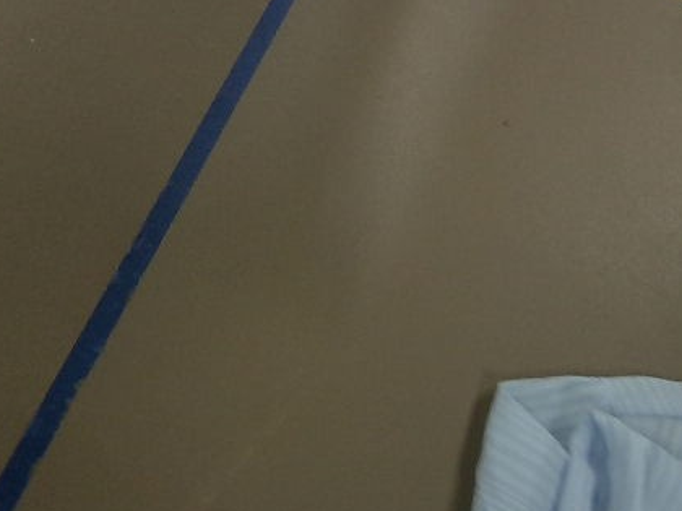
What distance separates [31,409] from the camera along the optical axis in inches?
11.23

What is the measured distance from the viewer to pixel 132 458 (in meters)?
0.284

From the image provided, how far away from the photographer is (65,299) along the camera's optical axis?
30.0 cm

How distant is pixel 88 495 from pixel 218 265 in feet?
0.320

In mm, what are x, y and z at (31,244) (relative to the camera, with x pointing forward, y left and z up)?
(305, 121, 4)

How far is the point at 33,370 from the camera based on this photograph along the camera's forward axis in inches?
11.40

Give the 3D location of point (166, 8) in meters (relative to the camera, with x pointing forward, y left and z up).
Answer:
(0.346, 0.078, 0.111)

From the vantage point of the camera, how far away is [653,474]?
304 mm

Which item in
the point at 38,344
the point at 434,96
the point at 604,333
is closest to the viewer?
the point at 38,344

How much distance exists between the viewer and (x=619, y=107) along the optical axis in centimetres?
36.1

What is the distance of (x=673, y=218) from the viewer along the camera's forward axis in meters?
0.345

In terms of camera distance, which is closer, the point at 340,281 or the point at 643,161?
the point at 340,281

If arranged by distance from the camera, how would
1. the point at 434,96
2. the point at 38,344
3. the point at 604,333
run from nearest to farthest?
the point at 38,344
the point at 604,333
the point at 434,96

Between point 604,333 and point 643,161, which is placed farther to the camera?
point 643,161

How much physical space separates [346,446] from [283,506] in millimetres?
32

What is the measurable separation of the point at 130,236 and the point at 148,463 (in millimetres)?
90

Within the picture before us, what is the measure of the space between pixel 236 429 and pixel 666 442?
0.178 metres

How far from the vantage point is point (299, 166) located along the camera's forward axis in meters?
0.330

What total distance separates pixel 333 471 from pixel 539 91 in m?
0.201

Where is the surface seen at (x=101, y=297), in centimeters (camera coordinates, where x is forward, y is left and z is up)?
(30.1, 9.3, -1.6)

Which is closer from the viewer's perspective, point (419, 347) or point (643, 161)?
point (419, 347)

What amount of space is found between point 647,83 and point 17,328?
1.005 ft

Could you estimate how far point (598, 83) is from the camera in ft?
1.195
